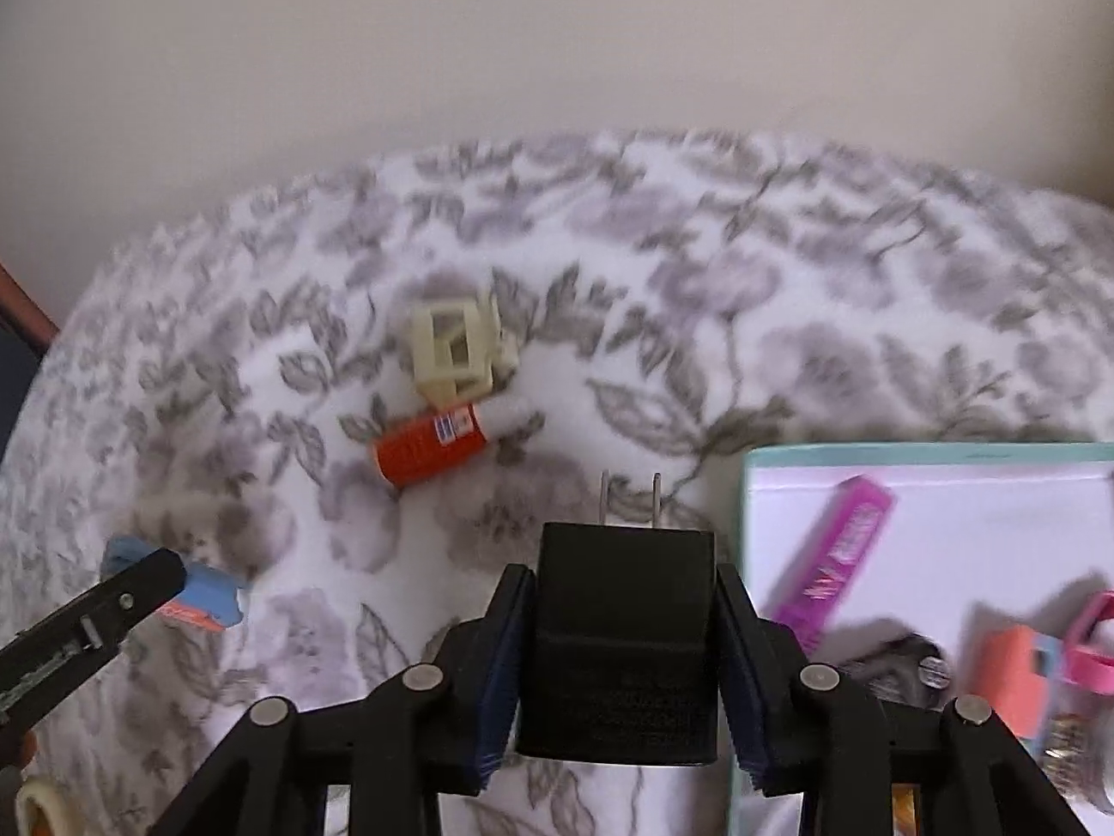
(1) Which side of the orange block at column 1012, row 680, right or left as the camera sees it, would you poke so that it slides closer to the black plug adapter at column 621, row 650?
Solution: right
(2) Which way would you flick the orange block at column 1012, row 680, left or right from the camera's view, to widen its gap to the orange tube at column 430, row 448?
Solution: right
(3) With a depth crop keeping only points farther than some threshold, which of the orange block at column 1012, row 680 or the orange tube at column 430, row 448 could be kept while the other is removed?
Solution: the orange tube
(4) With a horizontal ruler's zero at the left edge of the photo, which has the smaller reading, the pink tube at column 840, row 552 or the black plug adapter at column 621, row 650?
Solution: the black plug adapter
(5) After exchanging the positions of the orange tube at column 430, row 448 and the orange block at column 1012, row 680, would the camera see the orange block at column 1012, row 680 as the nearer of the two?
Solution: no
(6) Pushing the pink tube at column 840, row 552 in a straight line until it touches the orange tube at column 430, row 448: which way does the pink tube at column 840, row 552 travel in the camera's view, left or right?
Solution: left
